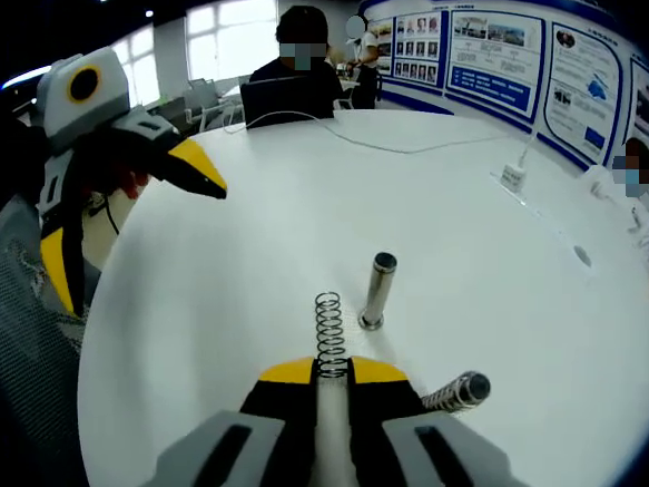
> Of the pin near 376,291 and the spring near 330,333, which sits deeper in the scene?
spring
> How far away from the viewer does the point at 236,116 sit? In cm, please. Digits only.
180
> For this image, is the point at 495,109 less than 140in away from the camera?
yep
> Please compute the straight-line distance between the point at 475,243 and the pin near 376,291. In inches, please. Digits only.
6
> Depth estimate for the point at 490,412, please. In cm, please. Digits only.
9
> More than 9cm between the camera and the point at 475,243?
yep
